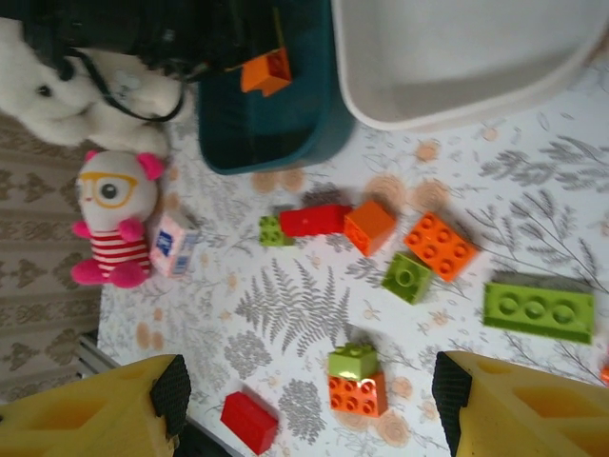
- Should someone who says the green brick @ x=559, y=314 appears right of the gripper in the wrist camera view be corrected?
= no
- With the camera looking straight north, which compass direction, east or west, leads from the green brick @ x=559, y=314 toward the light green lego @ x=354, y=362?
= west
